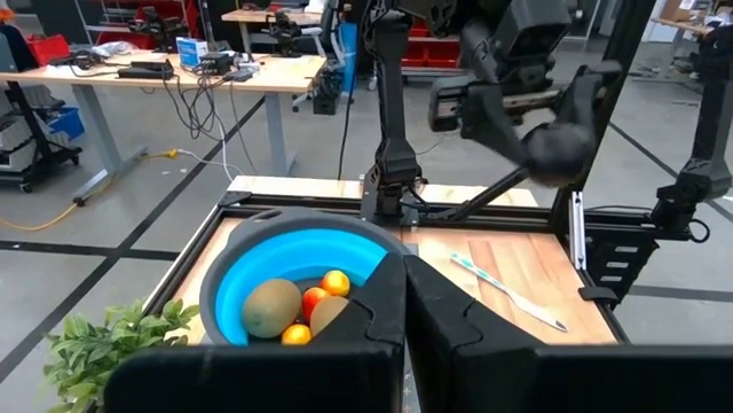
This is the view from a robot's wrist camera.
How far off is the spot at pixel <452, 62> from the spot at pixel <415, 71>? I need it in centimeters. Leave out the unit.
48.6

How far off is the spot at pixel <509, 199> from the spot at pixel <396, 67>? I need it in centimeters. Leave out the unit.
44.3

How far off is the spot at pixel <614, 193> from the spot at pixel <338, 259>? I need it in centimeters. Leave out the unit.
286.1

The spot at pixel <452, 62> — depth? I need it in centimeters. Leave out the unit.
464.4

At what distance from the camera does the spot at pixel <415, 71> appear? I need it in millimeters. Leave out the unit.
4665

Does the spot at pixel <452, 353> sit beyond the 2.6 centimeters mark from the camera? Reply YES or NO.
YES

